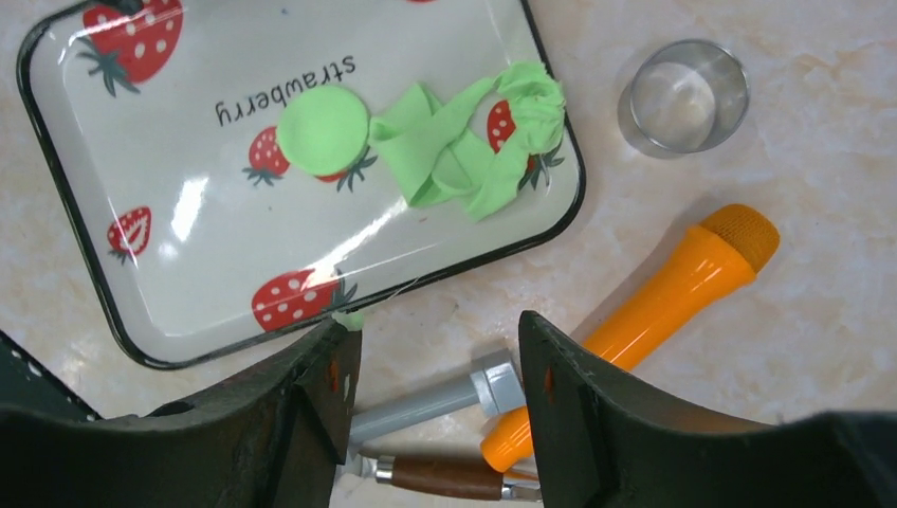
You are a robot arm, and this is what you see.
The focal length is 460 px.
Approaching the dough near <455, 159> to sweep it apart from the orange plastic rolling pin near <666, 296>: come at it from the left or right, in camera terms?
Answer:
right
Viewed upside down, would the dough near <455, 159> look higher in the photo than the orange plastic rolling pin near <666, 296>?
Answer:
no
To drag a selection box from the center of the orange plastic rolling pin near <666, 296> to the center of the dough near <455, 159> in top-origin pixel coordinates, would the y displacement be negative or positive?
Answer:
negative
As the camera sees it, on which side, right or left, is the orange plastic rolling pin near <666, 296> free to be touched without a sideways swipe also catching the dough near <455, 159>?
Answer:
right
